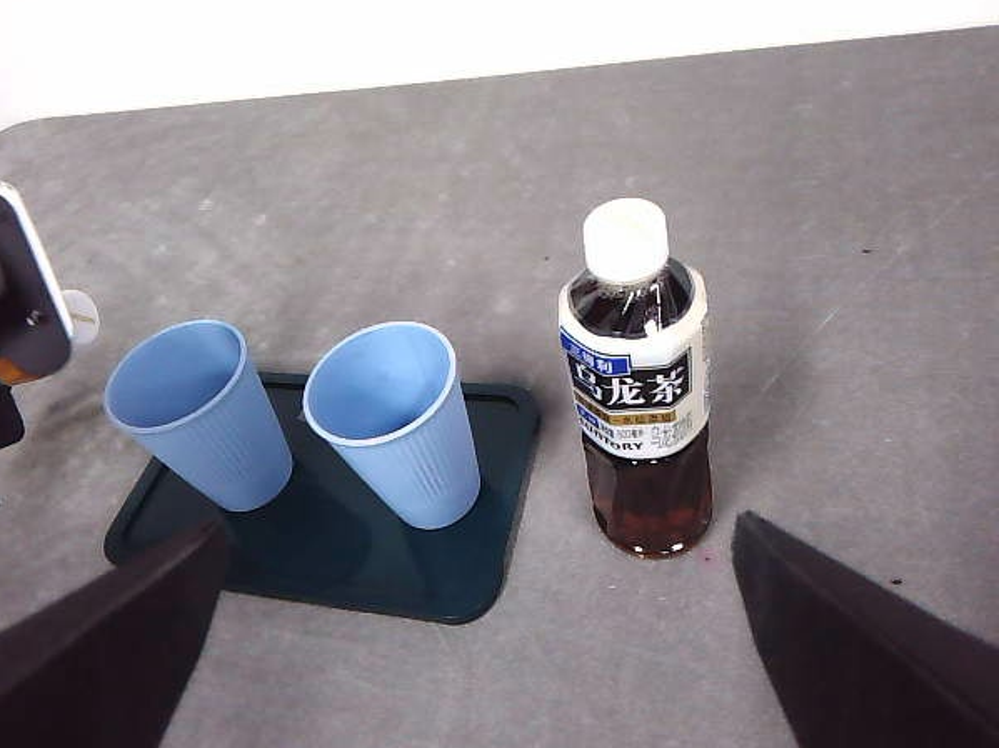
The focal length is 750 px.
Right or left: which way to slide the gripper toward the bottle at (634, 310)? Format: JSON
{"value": "right"}

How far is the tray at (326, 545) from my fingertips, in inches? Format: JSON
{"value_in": 13.7}

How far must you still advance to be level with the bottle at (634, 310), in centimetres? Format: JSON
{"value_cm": 16.4}

